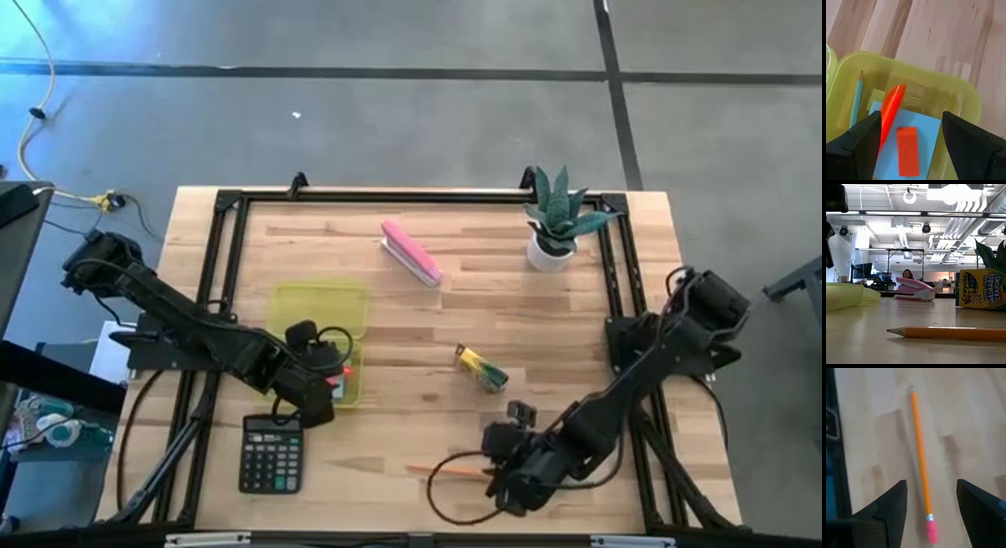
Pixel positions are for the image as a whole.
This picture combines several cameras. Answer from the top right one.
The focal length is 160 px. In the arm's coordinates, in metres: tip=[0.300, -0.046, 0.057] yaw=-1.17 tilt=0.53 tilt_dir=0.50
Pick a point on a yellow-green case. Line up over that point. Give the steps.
Yellow-green case: at (904, 75)
Spot straight below the gripper: (913, 120)
Offset right in the picture ≈ -0.010 m
Offset up in the picture ≈ 0.053 m
Picture right, in the arm's axes = (cos(yaw), sin(yaw)) = (cos(-1.17), sin(-1.17)) = (0.390, -0.921)
Picture up, in the arm's axes = (-sin(yaw), cos(yaw)) = (0.921, 0.390)
Move = offset right × picture right + offset up × picture up = -0.010 × (0.390, -0.921) + 0.053 × (0.921, 0.390) = (0.045, 0.030) m
New position = tip + move = (0.300, -0.046) + (0.045, 0.030) = (0.345, -0.016) m
Distance to move = √(0.045² + 0.030²) = 0.054 m
Already lined up (within 0.02 m)? 0.054 ≥ 0.02, so no
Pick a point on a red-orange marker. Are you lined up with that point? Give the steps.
Red-orange marker: at (891, 108)
Spot straight below the gripper: (913, 120)
Offset right in the picture ≈ -0.023 m
Offset up in the picture ≈ 0.012 m
Picture right, in the arm's axes = (cos(yaw), sin(yaw)) = (cos(-1.17), sin(-1.17)) = (0.390, -0.921)
Picture up, in the arm's axes = (-sin(yaw), cos(yaw)) = (0.921, 0.390)
Move = offset right × picture right + offset up × picture up = -0.023 × (0.390, -0.921) + 0.012 × (0.921, 0.390) = (0.002, 0.026) m
New position = tip + move = (0.300, -0.046) + (0.002, 0.026) = (0.302, -0.020) m
Distance to move = √(0.002² + 0.026²) = 0.026 m
Lined up (within 0.02 m)? 0.026 ≥ 0.02, so no
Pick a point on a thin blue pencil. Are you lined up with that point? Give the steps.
Thin blue pencil: at (857, 102)
Spot straight below the gripper: (913, 120)
Offset right in the picture ≈ -0.063 m
Offset up in the picture ≈ 0.020 m
Picture right, in the arm's axes = (cos(yaw), sin(yaw)) = (cos(-1.17), sin(-1.17)) = (0.390, -0.921)
Picture up, in the arm's axes = (-sin(yaw), cos(yaw)) = (0.921, 0.390)
Move = offset right × picture right + offset up × picture up = -0.063 × (0.390, -0.921) + 0.020 × (0.921, 0.390) = (-0.006, 0.066) m
New position = tip + move = (0.300, -0.046) + (-0.006, 0.066) = (0.294, 0.020) m
Distance to move = √((-0.006)² + 0.066²) = 0.066 m
Lined up (within 0.02 m)? 0.066 ≥ 0.02, so no
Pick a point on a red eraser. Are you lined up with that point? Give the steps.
Red eraser: at (907, 151)
Spot straight below the gripper: (913, 120)
Offset right in the picture ≈ -0.007 m
Offset up in the picture ≈ -0.032 m
Picture right, in the arm's axes = (cos(yaw), sin(yaw)) = (cos(-1.17), sin(-1.17)) = (0.390, -0.921)
Picture up, in the arm's axes = (-sin(yaw), cos(yaw)) = (0.921, 0.390)
Move = offset right × picture right + offset up × picture up = -0.007 × (0.390, -0.921) + (-0.032) × (0.921, 0.390) = (-0.032, -0.006) m
New position = tip + move = (0.300, -0.046) + (-0.032, -0.006) = (0.268, -0.052) m
Distance to move = √((-0.032)² + (-0.006)²) = 0.033 m
Lined up (within 0.02 m)? 0.033 ≥ 0.02, so no
